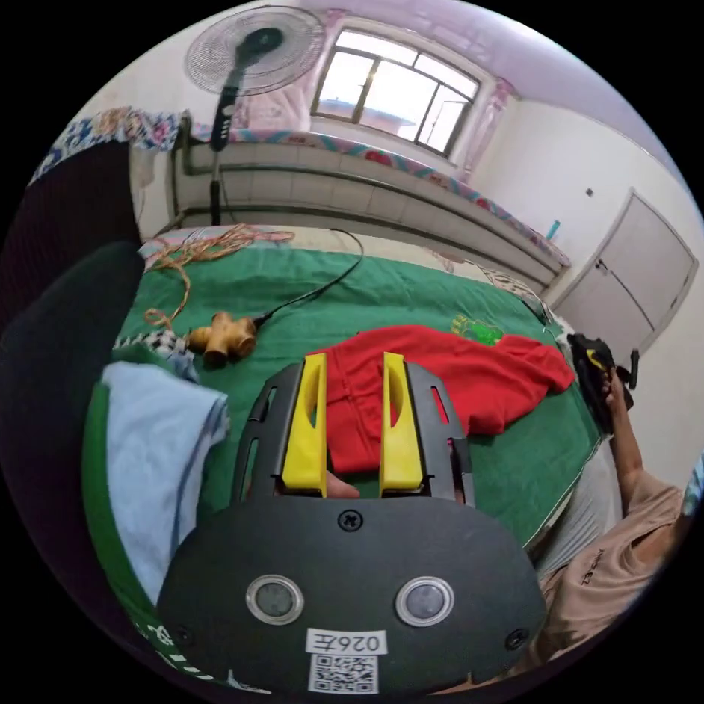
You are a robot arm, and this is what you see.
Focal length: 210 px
camera range to the surface at 229,308 (mm): 371
additional distance the surface at 487,203 beyond the surface at 271,341 (mm): 721
front-most of the surface at 497,431, the surface at 515,240: surface at 497,431
nearer of the surface at 461,198 and the surface at 199,248: surface at 199,248
